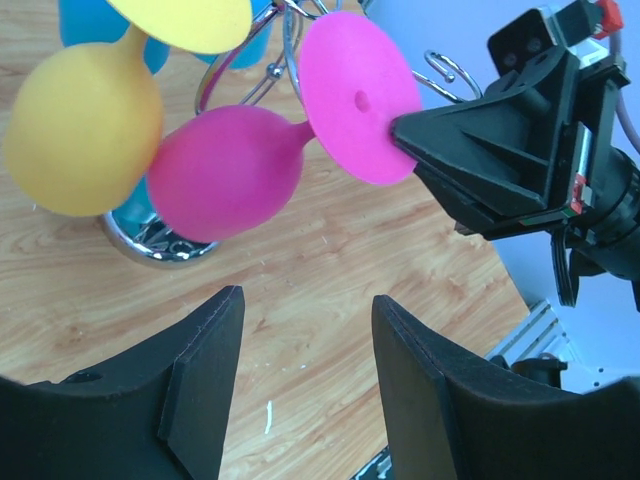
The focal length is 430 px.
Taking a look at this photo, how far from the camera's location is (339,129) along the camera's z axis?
6.83 inches

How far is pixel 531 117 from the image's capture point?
8.95 inches

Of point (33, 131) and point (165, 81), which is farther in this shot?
point (165, 81)

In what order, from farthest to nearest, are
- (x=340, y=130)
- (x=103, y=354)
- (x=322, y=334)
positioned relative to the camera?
(x=322, y=334), (x=103, y=354), (x=340, y=130)

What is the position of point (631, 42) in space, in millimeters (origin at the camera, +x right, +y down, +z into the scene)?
(455, -289, 640)

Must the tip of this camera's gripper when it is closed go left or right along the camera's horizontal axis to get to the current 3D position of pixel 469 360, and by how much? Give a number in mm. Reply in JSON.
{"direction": "right", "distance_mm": 35}

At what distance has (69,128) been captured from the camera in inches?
8.51

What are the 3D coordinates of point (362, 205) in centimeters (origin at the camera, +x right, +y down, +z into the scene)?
(6.4, -5.3, 66.5)

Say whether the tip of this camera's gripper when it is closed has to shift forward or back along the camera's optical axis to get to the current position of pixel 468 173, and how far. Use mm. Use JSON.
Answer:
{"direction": "forward", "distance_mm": 51}

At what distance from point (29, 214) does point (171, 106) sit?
21.9 cm

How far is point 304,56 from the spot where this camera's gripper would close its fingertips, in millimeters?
92

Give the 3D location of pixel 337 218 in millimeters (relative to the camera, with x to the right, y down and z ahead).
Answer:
(25, -31, 628)

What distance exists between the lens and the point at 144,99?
23.0 cm

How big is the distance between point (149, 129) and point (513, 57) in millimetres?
237

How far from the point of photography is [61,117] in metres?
0.21

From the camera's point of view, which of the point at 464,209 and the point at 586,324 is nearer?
the point at 464,209

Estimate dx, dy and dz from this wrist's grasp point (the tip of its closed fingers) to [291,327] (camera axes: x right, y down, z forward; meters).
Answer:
(-0.030, 0.086, 0.373)

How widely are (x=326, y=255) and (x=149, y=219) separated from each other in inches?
9.41

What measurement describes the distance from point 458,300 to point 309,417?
335 mm

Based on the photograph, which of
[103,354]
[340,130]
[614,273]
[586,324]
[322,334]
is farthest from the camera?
[586,324]

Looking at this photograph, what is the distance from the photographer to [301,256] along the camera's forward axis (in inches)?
22.43

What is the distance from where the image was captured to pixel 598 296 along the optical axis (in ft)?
2.54

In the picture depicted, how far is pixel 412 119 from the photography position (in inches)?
7.72

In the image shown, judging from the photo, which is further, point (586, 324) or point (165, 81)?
point (586, 324)

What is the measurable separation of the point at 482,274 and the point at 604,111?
574mm

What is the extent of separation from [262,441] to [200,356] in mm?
409

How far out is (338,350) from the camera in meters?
0.55
